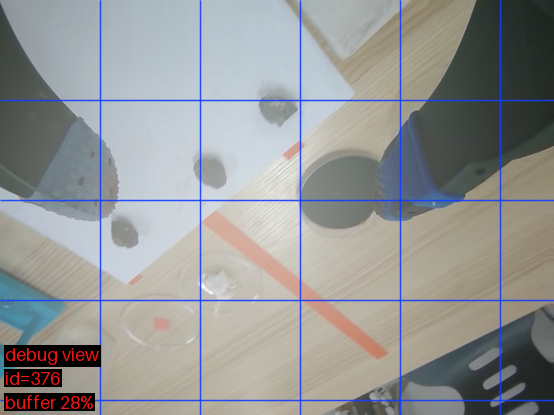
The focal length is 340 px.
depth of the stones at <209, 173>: 280 mm
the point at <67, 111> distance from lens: 92 mm
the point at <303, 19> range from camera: 236 mm
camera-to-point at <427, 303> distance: 414 mm
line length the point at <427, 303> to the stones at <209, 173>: 313 mm
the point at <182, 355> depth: 439 mm
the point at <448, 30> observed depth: 246 mm
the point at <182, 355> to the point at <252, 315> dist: 119 mm
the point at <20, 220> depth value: 311 mm
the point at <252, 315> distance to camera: 404 mm
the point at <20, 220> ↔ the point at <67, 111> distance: 285 mm
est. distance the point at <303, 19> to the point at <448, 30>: 108 mm
